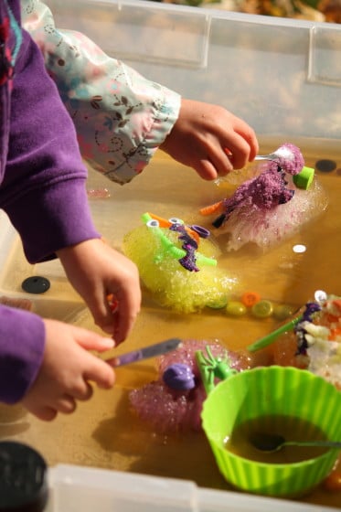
From the viewpoint of this shot, is the yellow foamy ice ball near <175, 274> under 69 centimeters away?

No

Where along the depth axis is the purple bead near <179, 377>, counting from the camera in centimetres?

90.9 centimeters from the camera.

what's the gap in depth from pixel <35, 371> to pixel <338, 252>
Report lengths in centimetres.

About 28.3 centimeters.

Estimate how far from the lens pixel <26, 58> is. Report lengths in centimetres.

It's about 93.3 centimeters away.

I'd like the distance from the camera to pixel <122, 49>. Report lengths in centimetres.

Roughly 129.9 centimeters.

